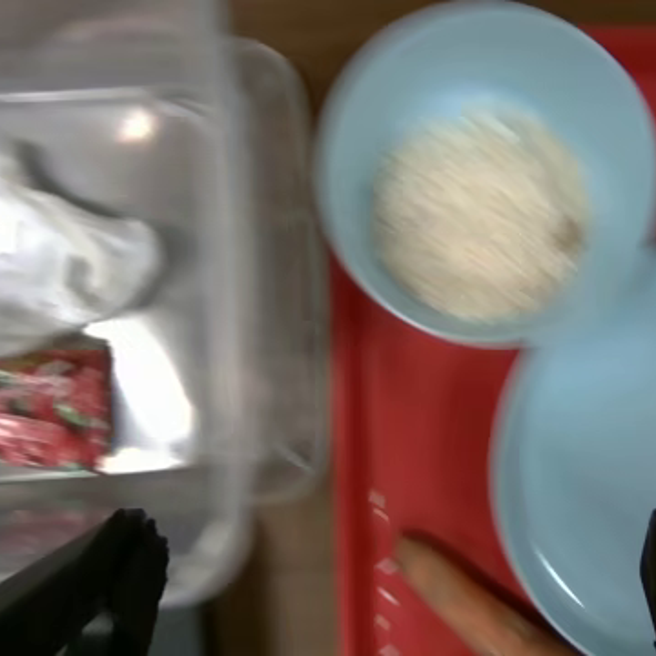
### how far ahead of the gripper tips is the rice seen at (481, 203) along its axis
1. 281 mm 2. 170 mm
2

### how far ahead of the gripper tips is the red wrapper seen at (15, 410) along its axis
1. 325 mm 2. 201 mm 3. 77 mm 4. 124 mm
4

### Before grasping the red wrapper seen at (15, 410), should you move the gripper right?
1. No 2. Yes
1

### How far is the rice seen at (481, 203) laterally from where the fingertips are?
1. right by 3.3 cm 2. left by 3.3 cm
1

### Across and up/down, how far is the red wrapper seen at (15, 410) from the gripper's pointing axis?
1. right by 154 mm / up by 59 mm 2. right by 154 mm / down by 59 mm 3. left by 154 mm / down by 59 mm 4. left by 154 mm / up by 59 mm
3

